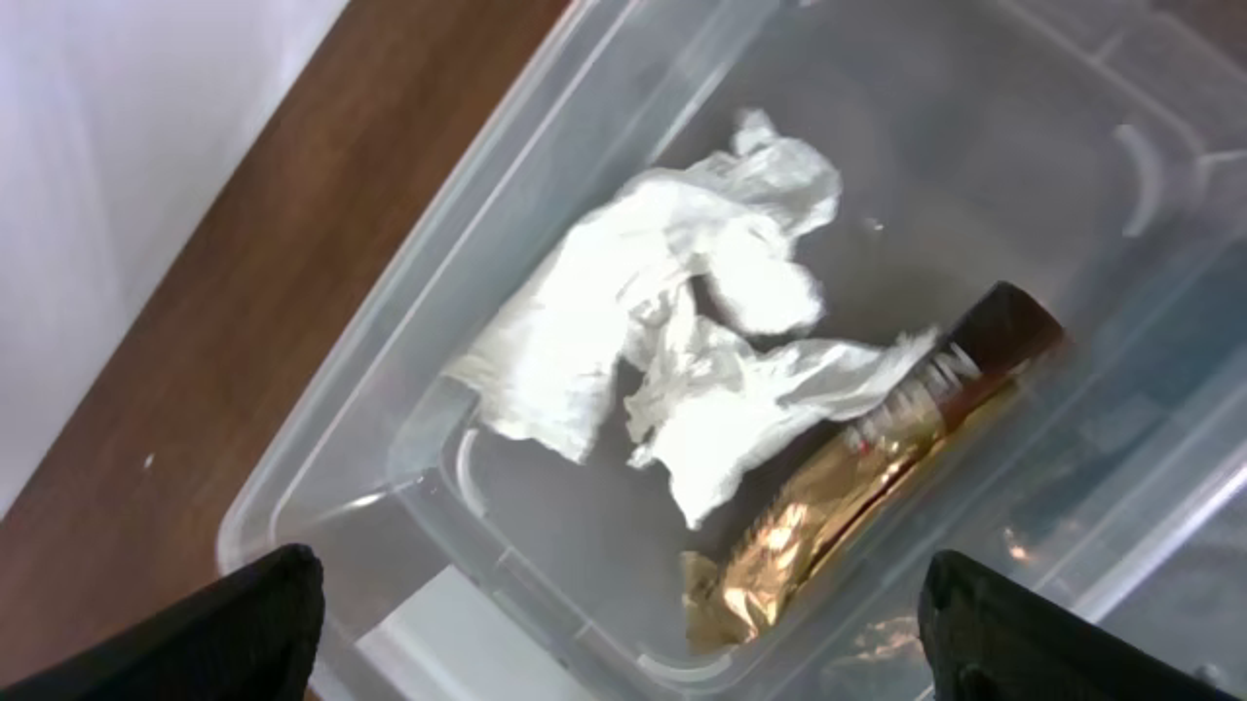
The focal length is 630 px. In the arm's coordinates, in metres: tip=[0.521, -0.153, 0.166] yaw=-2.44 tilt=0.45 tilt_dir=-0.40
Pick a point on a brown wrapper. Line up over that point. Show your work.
Brown wrapper: pixel (737, 594)
Going straight down, the gripper lands at: (698, 435)
Offset right in the picture: about 0.014 m
Offset up in the picture: about -0.054 m
Picture right, in the arm's axes = (cos(yaw), sin(yaw)) = (cos(-2.44), sin(-2.44)) = (-0.764, -0.645)
Picture up, in the arm's axes = (-sin(yaw), cos(yaw)) = (0.645, -0.764)
Move = offset right * picture right + offset up * picture up = 0.014 * (-0.764, -0.645) + (-0.054) * (0.645, -0.764) = (-0.046, 0.032) m
Goal = tip + move = (0.521, -0.153) + (-0.046, 0.032) = (0.475, -0.121) m
Distance to move = sqrt((-0.046)^2 + 0.032^2) = 0.056 m
Lined up already (within 0.02 m)? 0.056 >= 0.02, so no
